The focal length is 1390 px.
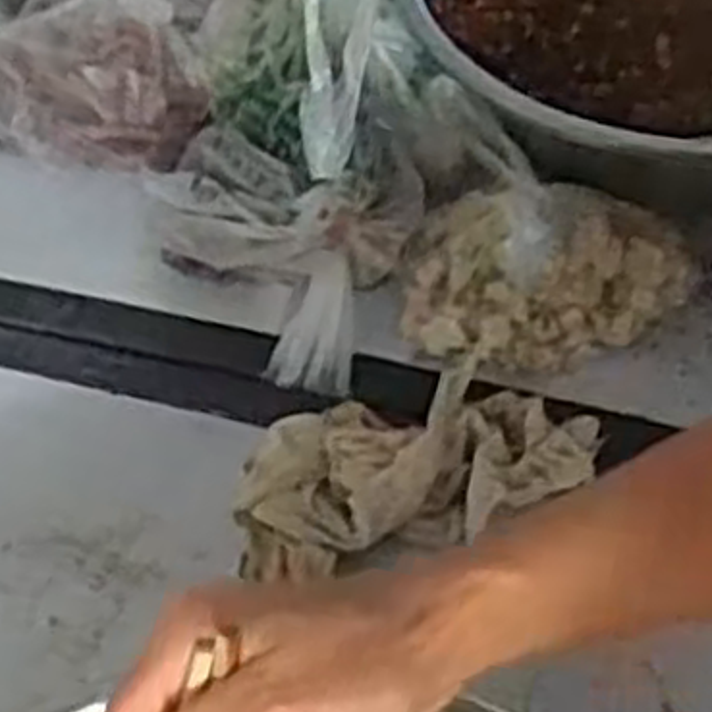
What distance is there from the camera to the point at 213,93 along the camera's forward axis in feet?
3.05

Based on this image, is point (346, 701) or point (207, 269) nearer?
point (346, 701)

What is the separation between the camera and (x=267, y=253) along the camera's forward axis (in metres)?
0.85

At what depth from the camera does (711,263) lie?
2.970ft

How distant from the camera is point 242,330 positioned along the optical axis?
879 mm

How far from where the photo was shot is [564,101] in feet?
2.74

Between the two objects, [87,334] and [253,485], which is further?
[87,334]

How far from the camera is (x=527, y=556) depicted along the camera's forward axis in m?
0.43

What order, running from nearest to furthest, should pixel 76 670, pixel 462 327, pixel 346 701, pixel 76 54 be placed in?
pixel 346 701 → pixel 76 670 → pixel 462 327 → pixel 76 54

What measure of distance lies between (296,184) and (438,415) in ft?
0.54

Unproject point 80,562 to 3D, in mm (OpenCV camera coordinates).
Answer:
(-151, 114, 782)

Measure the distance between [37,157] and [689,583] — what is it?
0.63 metres

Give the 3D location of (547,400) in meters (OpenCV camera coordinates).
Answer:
(0.113, 0.026, 0.814)

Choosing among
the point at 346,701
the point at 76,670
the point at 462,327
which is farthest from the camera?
the point at 462,327

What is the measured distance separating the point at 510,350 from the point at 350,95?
18.1 cm

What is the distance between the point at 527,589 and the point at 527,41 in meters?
0.54

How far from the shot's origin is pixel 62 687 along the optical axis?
0.73 metres

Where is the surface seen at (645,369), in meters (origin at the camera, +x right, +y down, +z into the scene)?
(0.174, 0.008, 0.828)

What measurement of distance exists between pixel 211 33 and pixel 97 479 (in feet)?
1.02

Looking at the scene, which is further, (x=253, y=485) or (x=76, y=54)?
(x=76, y=54)

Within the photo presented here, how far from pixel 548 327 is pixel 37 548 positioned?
322mm

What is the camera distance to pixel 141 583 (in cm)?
77.2

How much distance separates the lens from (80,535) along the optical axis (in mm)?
797
